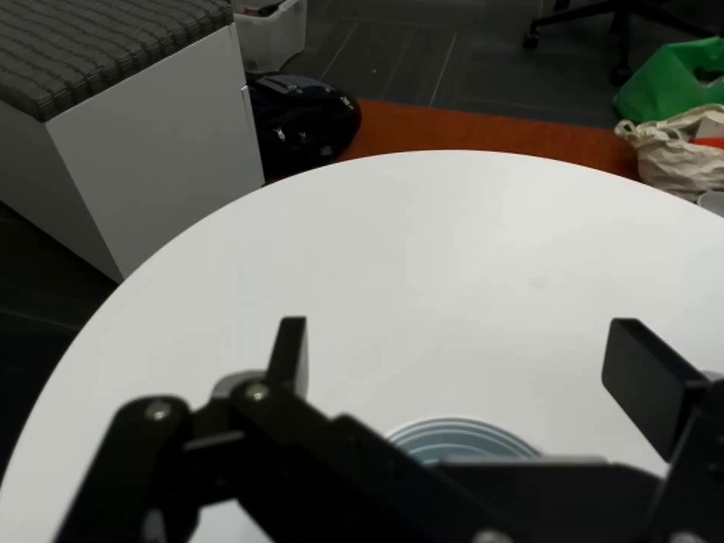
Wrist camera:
The black backpack at <300, 124> — depth? -> 149.4cm
How distant is the grey-topped cabinet at <149, 150> from the black backpack at <300, 124>? -> 50.1cm
What margin of depth does the point at <509, 29> have over the point at <182, 131>? -> 102.2cm
